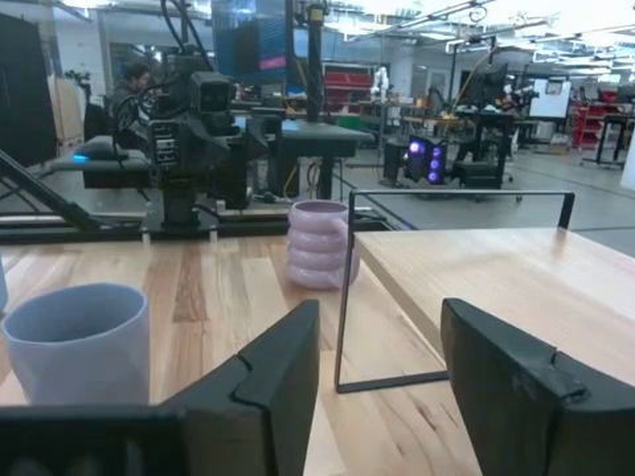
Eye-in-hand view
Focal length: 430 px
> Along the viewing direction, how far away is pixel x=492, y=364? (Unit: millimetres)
~76 millimetres
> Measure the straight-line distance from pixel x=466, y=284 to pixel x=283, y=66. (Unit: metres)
~0.853 metres
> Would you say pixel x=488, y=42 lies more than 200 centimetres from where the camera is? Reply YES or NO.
YES
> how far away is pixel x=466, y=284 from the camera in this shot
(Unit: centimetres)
~25.1 centimetres
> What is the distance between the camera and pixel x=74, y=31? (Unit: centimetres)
~494.2 centimetres
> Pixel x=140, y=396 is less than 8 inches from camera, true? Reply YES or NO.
NO
